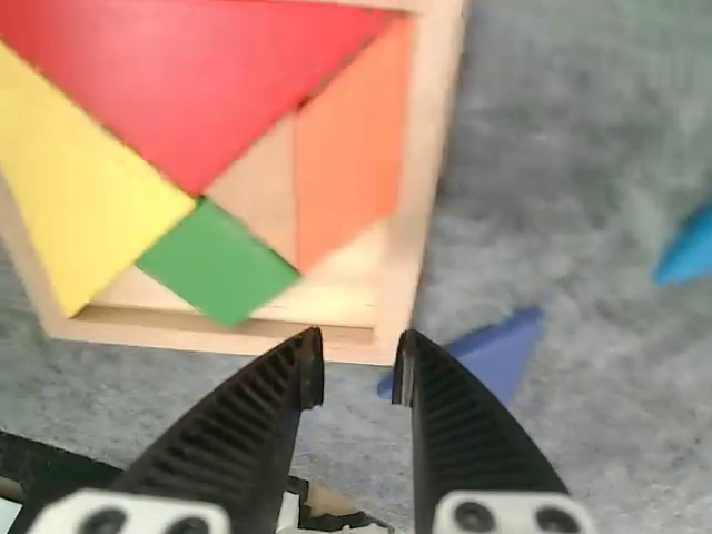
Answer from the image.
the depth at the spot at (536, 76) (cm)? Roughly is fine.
12 centimetres
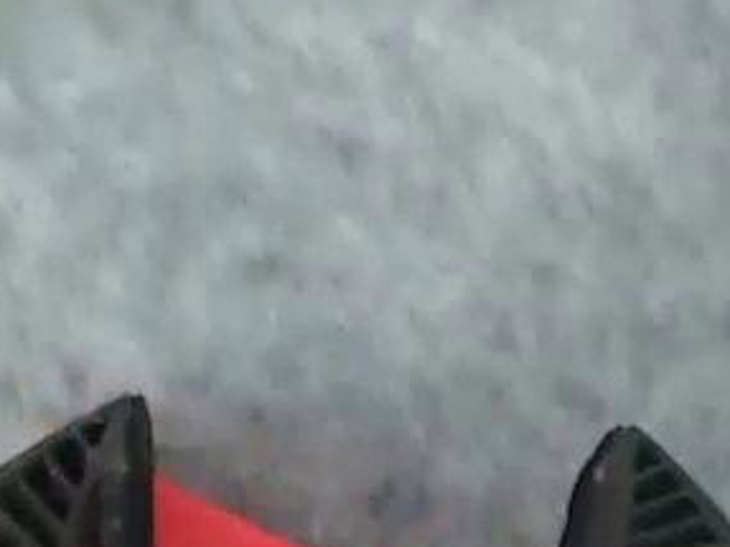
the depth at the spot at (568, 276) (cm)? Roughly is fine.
14 centimetres
